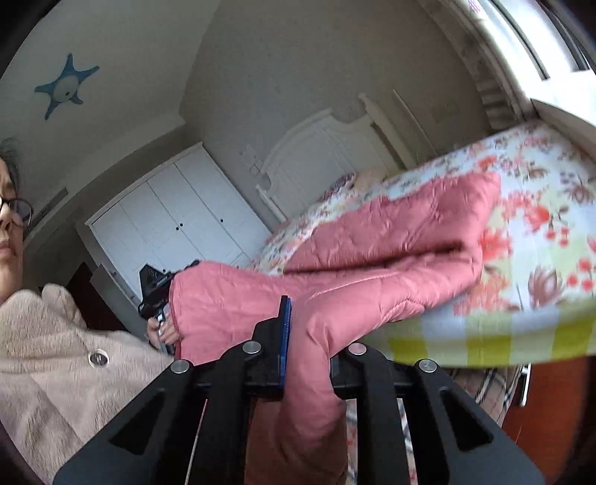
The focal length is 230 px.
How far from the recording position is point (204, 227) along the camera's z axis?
2380mm

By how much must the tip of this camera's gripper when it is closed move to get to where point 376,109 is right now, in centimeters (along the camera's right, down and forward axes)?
(46.9, -86.3, 101.4)

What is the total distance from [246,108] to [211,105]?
0.56 meters

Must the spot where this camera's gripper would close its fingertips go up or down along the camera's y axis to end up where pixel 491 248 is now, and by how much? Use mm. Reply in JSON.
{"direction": "up", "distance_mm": 35}

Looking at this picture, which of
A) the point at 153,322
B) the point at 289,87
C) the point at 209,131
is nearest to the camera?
the point at 153,322

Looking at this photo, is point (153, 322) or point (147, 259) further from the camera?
point (147, 259)

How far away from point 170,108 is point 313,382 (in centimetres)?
327.9

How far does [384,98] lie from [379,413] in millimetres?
1480

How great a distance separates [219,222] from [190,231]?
14.09 inches

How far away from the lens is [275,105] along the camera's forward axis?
1.59 meters

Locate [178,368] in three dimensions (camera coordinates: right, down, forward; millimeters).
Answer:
(-46, 47, 71)

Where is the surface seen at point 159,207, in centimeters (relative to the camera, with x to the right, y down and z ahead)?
(-151.3, -43.2, 216.9)

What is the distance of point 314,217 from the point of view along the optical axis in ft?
3.13

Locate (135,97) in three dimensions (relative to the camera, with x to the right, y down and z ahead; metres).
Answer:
(-1.750, -1.610, 1.608)

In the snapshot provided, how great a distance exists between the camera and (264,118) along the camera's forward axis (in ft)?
5.75

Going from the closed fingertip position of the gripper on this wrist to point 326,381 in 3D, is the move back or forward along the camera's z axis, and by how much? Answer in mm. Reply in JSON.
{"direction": "back", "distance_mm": 52}

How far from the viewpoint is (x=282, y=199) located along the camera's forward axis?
7.449ft

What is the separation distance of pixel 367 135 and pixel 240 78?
124.7 centimetres

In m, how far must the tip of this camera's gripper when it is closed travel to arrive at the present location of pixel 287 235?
0.89

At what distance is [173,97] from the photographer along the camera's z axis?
2.09 meters

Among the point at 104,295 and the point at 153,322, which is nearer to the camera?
the point at 153,322

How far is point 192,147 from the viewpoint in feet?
8.09

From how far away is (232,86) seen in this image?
1687 millimetres

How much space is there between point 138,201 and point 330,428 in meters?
2.71

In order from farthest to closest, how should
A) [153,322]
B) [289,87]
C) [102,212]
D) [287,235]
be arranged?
1. [102,212]
2. [289,87]
3. [287,235]
4. [153,322]

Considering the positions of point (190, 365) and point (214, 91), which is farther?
point (214, 91)

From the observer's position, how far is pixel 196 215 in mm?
2361
